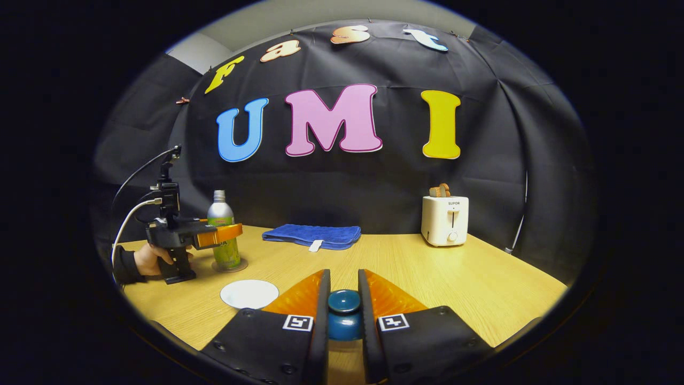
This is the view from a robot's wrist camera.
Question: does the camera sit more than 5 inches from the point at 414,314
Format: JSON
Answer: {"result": false}

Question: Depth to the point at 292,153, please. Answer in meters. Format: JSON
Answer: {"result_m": 0.657}

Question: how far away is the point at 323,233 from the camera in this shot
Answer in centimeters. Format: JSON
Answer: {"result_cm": 63.5}

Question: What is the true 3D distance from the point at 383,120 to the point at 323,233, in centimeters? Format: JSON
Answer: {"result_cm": 53.9}

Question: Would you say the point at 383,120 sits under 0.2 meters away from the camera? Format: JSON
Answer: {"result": false}

